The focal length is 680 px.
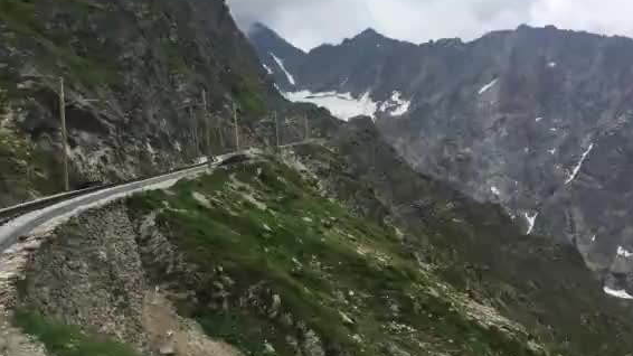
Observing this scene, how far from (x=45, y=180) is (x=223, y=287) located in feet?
94.7

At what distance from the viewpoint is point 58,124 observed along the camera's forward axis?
61951 millimetres

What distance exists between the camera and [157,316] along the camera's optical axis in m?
27.9

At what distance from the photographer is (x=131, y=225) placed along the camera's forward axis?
33411mm

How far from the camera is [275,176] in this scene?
3030 inches

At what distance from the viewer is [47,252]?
23287 mm

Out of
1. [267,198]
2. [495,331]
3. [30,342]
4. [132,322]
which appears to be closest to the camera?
[30,342]

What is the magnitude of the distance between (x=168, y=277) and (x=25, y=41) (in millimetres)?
56114

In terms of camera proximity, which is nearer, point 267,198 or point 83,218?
point 83,218

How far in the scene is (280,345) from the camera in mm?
30677

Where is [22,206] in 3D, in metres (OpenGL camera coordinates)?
(-14.99, -1.46, -34.95)

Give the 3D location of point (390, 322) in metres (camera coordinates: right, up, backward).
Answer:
(4.38, -8.54, -40.22)

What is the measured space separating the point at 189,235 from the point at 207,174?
27.2 metres

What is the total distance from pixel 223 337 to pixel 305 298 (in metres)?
6.41

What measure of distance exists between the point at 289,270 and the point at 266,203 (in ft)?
69.5

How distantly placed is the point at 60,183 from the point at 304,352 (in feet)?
113

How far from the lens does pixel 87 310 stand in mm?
22846

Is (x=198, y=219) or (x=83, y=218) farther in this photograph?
(x=198, y=219)

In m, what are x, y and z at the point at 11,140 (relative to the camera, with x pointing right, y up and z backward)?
(-24.20, 2.97, -54.34)

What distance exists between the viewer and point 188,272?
31194 millimetres

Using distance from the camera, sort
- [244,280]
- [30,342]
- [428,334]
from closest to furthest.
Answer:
[30,342] < [244,280] < [428,334]

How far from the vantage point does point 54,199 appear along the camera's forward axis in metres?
40.3

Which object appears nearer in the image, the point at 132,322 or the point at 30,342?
the point at 30,342
